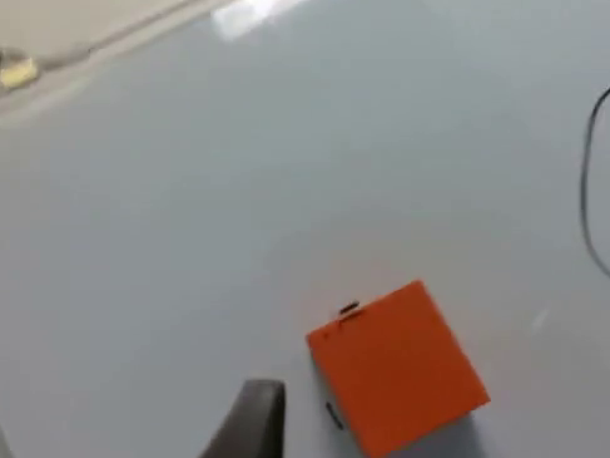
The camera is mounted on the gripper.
Need depth of pixel x=486, y=303 from the camera. I need it in millimetres. Tell me briefly.
Answer: Close to 329mm.
Pixel x=372, y=109 closer than 200mm to the lens? Return a boolean.
Answer: False
Of pixel x=551, y=350 and pixel x=315, y=48, which one is farther from the camera? Answer in a sentence.
Answer: Pixel x=315, y=48 is deeper.
Find the distance between pixel x=110, y=325 and the camera. I need it in millimetres. Tell me briefly.
Answer: 335mm, roughly.
Estimate the real-world distance between pixel x=328, y=429 and pixel x=486, y=303. I need it in millimetres. Answer in a sentence.
Answer: It's about 86mm.
